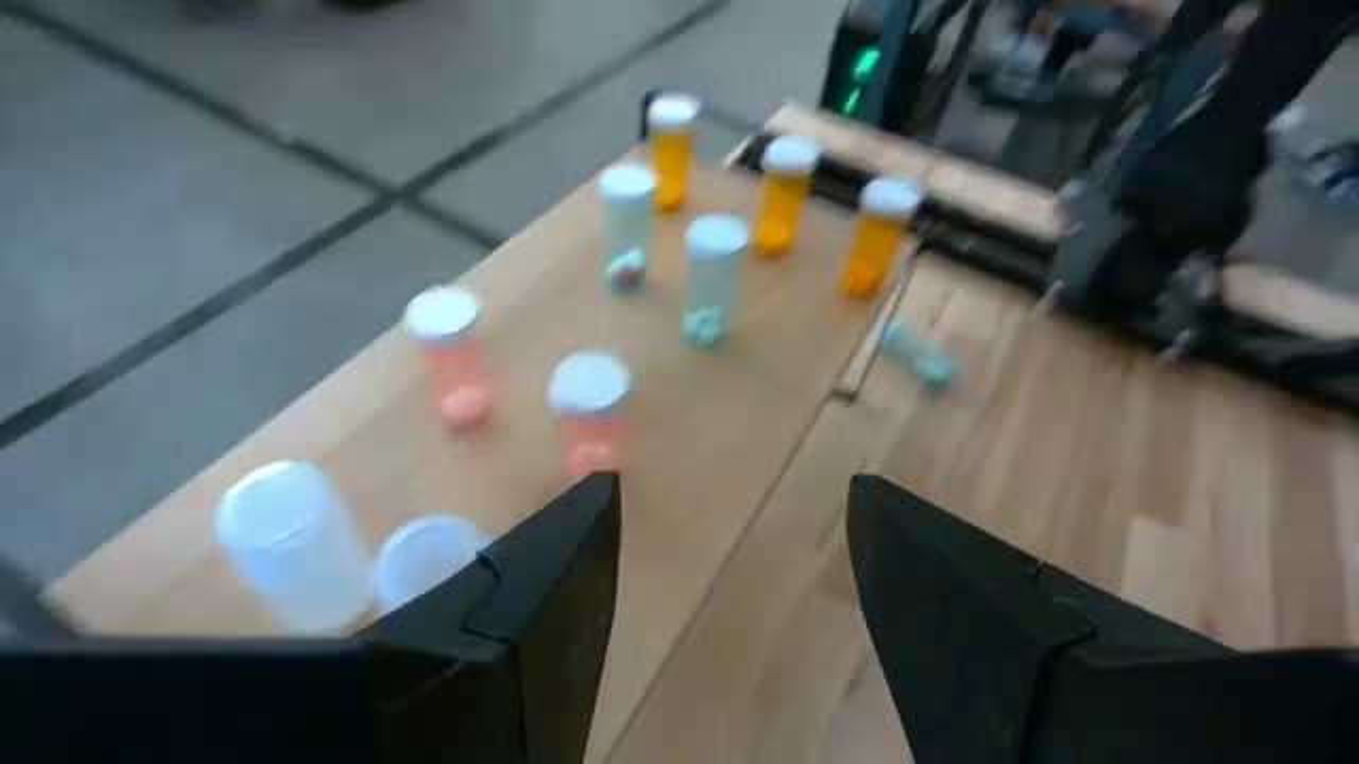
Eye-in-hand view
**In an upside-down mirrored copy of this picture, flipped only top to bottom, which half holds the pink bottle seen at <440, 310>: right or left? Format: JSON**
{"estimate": "left"}

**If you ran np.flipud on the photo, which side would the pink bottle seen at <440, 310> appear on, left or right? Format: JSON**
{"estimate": "left"}

